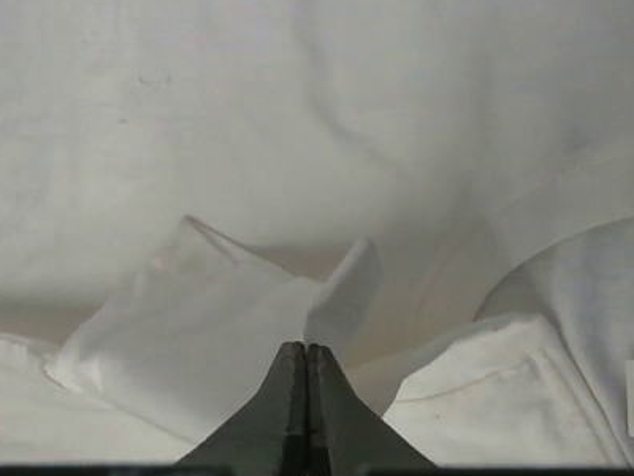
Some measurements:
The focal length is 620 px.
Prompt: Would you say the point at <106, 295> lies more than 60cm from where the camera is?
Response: No.

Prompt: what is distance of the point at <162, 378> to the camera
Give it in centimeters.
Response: About 28.7cm from the camera.

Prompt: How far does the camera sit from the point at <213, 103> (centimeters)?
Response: Estimated at 27.7cm.

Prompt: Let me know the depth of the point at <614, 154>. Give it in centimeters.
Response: Roughly 21.1cm.

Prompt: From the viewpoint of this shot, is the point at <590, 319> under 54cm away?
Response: Yes.

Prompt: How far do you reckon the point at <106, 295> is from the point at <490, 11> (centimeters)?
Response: Approximately 23.1cm.

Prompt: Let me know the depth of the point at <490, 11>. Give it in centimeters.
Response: 22.1cm or so.

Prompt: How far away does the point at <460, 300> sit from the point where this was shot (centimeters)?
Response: It's roughly 24.6cm from the lens.

